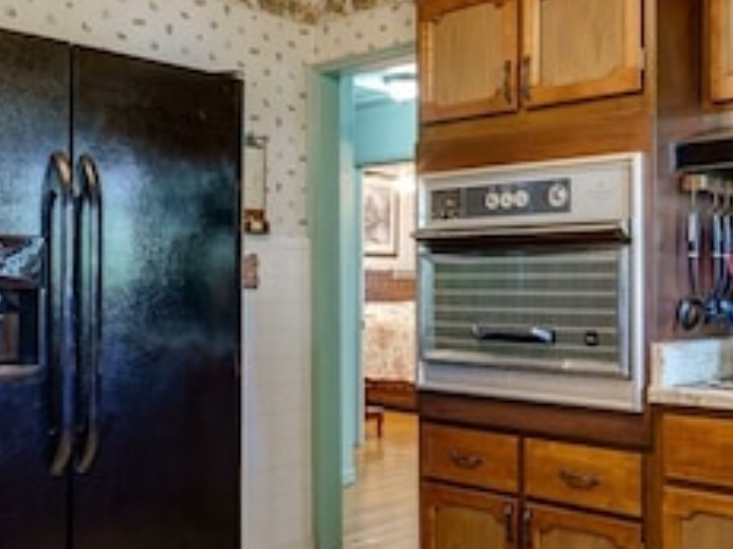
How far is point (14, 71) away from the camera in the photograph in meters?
2.06

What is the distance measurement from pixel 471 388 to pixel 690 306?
0.71 metres

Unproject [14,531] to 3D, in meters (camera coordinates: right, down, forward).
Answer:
(-0.80, 0.58, 2.07)

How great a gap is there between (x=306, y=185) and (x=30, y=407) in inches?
76.3

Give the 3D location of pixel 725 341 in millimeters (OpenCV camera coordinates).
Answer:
(1087, 199, 2710)

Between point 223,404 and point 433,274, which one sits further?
point 433,274

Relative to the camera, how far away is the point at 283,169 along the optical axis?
12.3 feet

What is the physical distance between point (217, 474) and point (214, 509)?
9cm

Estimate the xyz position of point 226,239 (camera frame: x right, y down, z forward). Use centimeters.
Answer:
(-37, -10, 245)

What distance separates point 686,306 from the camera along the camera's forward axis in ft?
8.38

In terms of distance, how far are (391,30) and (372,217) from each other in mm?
4210

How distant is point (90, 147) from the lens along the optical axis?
218cm

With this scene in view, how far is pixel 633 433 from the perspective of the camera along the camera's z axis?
246cm

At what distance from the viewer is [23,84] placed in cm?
208

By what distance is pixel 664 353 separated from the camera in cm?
243

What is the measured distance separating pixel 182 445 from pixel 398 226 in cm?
570

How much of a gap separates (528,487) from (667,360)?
58 cm

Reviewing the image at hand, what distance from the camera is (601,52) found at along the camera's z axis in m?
2.52

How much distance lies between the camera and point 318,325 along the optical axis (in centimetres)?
382
